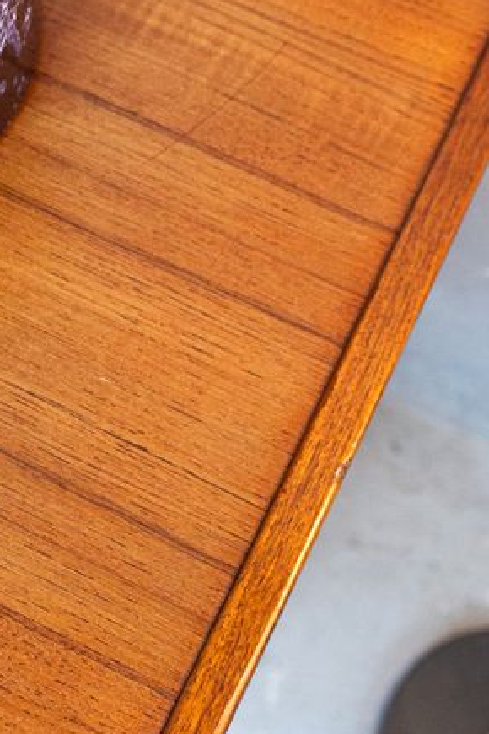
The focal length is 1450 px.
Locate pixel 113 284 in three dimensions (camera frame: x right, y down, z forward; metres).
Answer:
(-0.06, -0.04, 0.66)

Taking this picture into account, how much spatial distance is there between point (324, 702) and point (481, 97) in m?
0.81

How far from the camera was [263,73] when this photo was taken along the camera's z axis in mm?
698

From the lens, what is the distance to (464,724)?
137 cm

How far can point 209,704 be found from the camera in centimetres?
61

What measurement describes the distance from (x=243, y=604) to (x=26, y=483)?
11 centimetres

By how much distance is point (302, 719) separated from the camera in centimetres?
138

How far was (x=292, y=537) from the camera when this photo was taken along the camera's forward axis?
63cm

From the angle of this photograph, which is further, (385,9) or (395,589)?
(395,589)

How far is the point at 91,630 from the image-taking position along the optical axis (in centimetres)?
61

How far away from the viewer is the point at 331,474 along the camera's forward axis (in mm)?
642

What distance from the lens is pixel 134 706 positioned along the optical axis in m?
0.61

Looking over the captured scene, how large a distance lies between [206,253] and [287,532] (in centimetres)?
13

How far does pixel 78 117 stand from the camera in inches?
27.0

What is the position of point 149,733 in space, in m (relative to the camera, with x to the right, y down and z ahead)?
(-0.04, 0.15, 0.60)

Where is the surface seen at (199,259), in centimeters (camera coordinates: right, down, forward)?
(-2, -5, 67)

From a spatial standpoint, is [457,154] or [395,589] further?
[395,589]

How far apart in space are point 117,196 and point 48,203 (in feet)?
0.11

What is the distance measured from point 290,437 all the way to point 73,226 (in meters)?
0.14

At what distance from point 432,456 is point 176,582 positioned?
0.88 m
